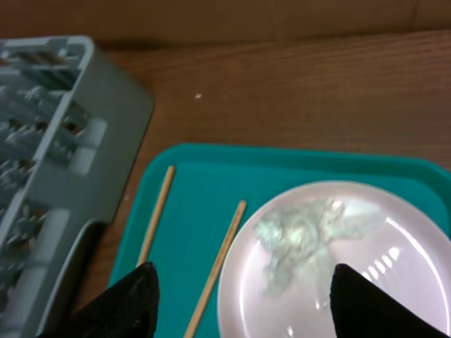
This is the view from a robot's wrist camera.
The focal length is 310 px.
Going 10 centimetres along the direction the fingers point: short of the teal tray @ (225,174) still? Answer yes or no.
yes

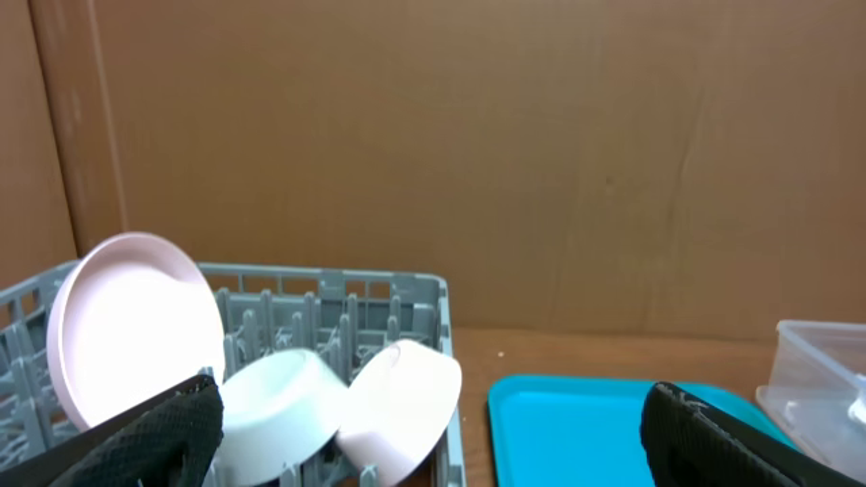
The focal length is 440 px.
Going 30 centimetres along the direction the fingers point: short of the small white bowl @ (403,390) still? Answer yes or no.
no

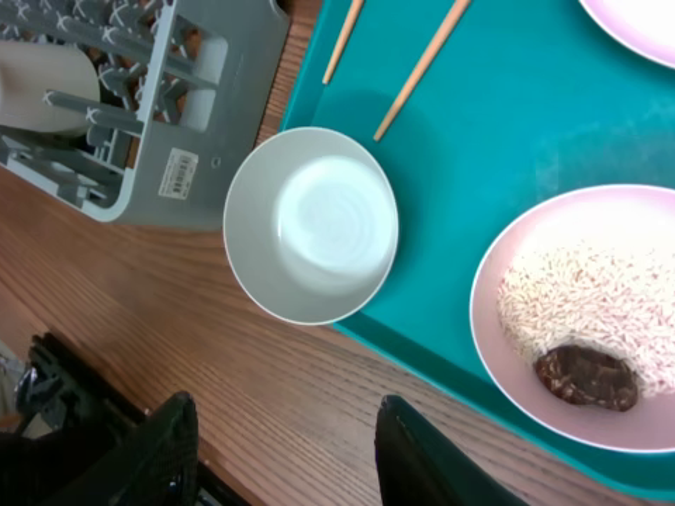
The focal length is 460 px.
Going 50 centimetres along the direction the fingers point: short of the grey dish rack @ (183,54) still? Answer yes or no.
no

